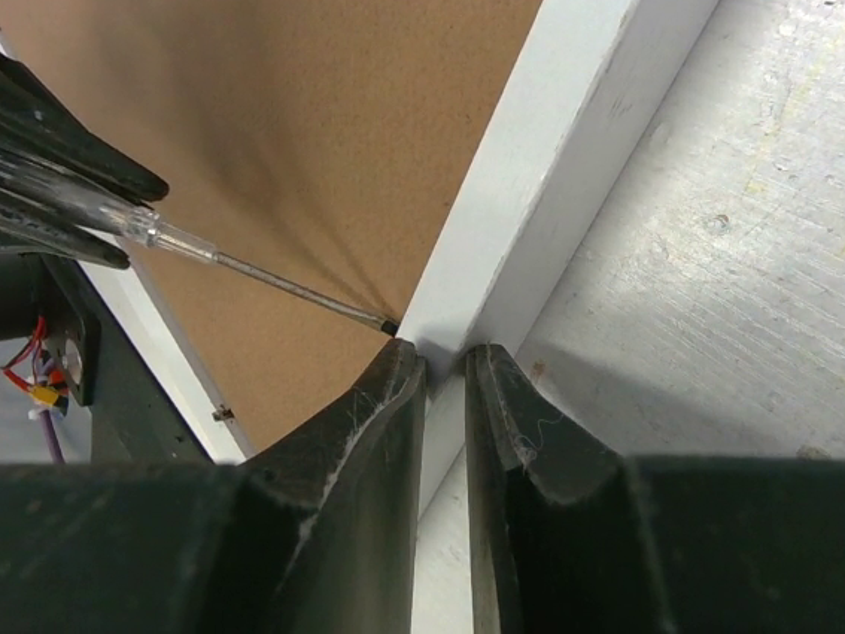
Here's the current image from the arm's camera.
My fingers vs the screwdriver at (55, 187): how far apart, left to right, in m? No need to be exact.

0.10 m left

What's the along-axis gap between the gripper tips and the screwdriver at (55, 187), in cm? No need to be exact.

approx. 4 cm

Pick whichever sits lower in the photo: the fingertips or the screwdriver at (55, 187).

the fingertips

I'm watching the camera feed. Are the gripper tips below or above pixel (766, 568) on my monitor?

above

